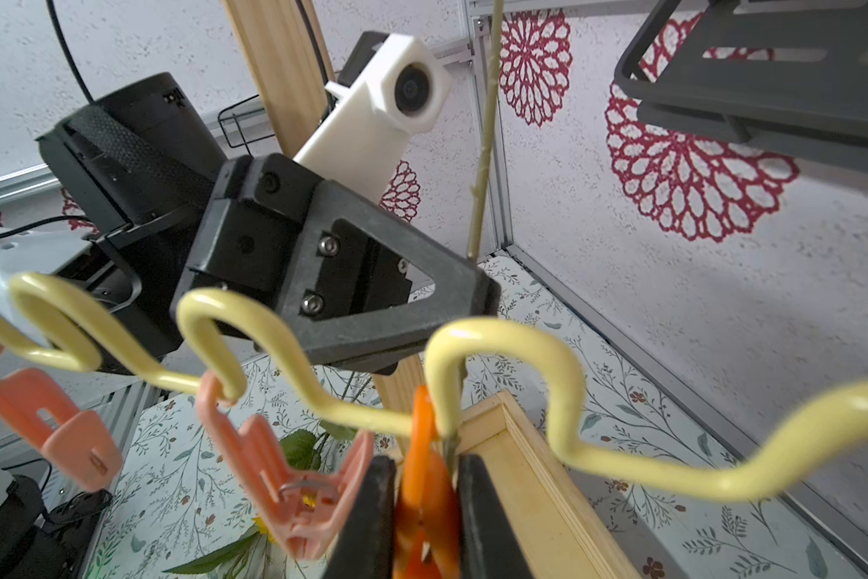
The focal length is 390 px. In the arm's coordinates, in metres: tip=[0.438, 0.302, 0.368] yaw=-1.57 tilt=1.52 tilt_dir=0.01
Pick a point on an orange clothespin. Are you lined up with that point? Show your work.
Orange clothespin: at (424, 511)
Where the gripper would land if lowered vertically: (427, 480)
Error right in the image ~ 0.002 m
Error up in the image ~ -0.013 m
Image right, in the arm's axes = (cos(yaw), sin(yaw)) = (cos(-1.57), sin(-1.57)) = (0.001, -1.000)
Image up, in the arm's axes = (-sin(yaw), cos(yaw)) = (1.000, 0.001)
Move = error right * image right + error up * image up = 0.002 * (0.001, -1.000) + (-0.013) * (1.000, 0.001) = (-0.013, -0.002) m
Target = tip + move = (0.438, 0.302) + (-0.013, -0.002) = (0.425, 0.300) m
Distance to move = sqrt((-0.013)**2 + (-0.002)**2) = 0.013 m
Lined up (within 0.02 m)? 0.013 < 0.02, so yes
